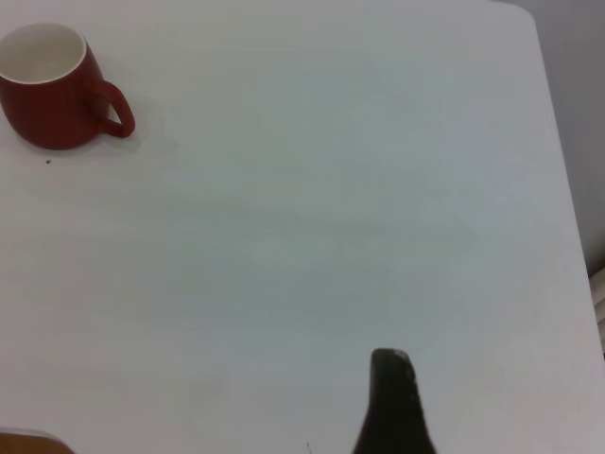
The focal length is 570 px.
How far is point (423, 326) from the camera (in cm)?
48.3
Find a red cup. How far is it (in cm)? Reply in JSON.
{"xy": [55, 95], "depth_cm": 48.1}
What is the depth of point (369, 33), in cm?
65.5
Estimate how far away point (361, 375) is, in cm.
45.9
